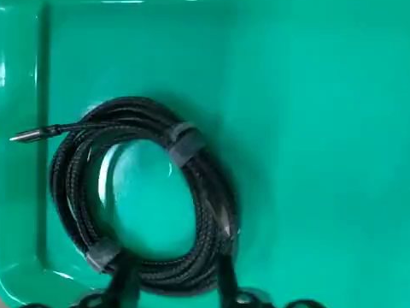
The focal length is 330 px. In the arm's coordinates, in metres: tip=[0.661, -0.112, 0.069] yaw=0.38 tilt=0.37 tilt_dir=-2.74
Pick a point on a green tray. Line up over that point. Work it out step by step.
Green tray: pixel (333, 117)
Spot straight below the gripper: (212, 233)
Gap right in the image ~ 0.066 m
Gap up in the image ~ 0.070 m
Image right, in the arm's axes = (cos(yaw), sin(yaw)) = (cos(0.38), sin(0.38)) = (0.929, 0.371)
Image up, in the arm's axes = (-sin(yaw), cos(yaw)) = (-0.371, 0.929)
Move = gap right * image right + gap up * image up = 0.066 * (0.929, 0.371) + 0.070 * (-0.371, 0.929) = (0.035, 0.090) m
Goal = tip + move = (0.661, -0.112) + (0.035, 0.090) = (0.696, -0.022) m
Length of the move = sqrt(0.035**2 + 0.090**2) = 0.097 m
Already lined up (within 0.02 m)? 0.097 >= 0.02, so no
